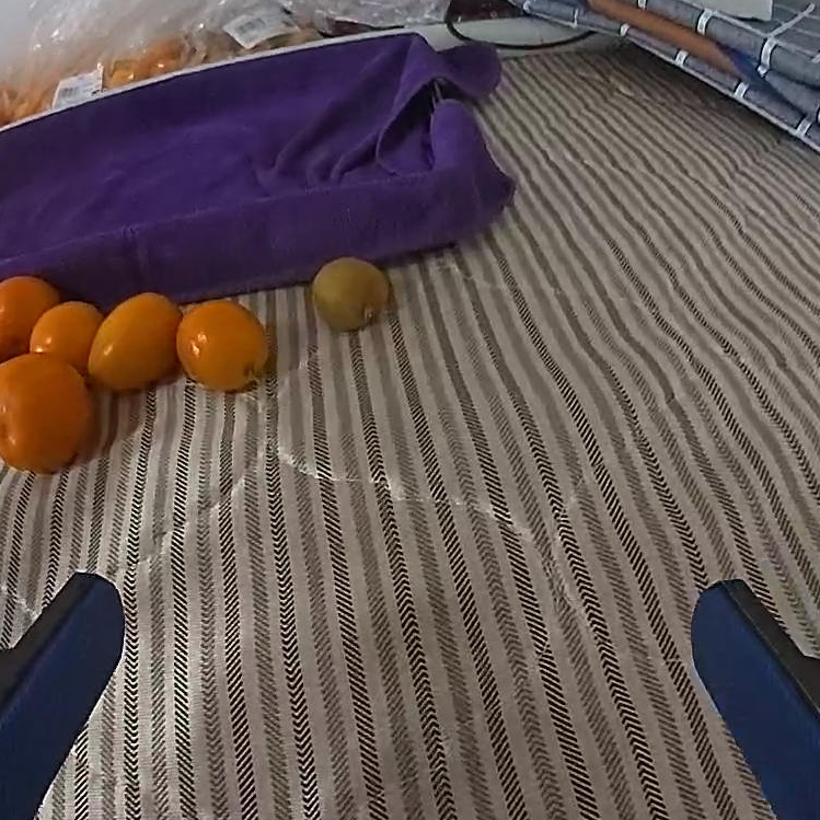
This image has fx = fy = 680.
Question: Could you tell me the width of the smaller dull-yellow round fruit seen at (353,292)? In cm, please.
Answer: 2.7 centimetres

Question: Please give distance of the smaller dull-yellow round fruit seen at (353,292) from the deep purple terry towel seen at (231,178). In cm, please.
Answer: 14.7 centimetres

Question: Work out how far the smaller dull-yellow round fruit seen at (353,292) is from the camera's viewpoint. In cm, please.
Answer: 24.2 centimetres

